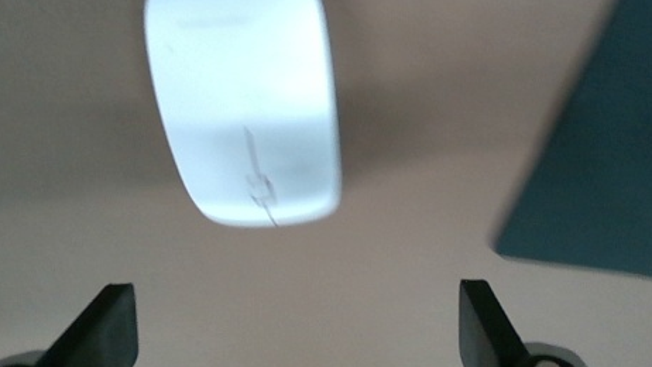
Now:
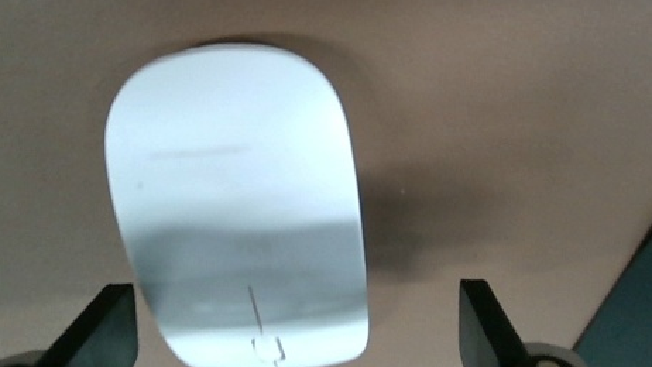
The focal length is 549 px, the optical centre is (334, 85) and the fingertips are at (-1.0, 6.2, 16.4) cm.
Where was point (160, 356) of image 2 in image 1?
[182, 209]
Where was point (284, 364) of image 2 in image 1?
[279, 219]
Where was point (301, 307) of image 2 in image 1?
[288, 165]
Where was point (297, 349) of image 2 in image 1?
[287, 204]
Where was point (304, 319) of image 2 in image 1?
[291, 176]
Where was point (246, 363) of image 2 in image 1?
[249, 216]
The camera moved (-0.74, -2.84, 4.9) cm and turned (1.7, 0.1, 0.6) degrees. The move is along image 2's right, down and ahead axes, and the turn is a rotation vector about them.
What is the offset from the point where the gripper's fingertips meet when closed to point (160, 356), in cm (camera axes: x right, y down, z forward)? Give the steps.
In image 1: (182, 209)
Lens distortion: small
Without the rotation = (182, 209) rotated by (-1.7, -0.1, -0.6) degrees = (181, 228)
Shift in y = 228 - 356 = -128 px
Pixels from centre = 228 - 85 = 143 px
Depth = (focal length * move down - pixels from centre * move ahead) / shift = (549 * (-2.84) - 143 * 4.9) / (-128) = (-1559.16 - 700.7) / (-128) = -2259.86 / (-128) = 17.7 cm
Right of the camera = (x - centre x) * depth / focal length = (160 - 334) * 17.7 / 549 = -5.6 cm
Down from the camera = (y - centre y) * depth / focal length = (356 - 85) * 17.7 / 549 = 8.7 cm
From the fingertips = (right, down, depth) - fingertips = (-5.6, 8.7, 17.7) - (-1.0, 6.2, 16.4) = (-4.6, 2.5, 1.3) cm
Would closing now pinch that exact spot? no
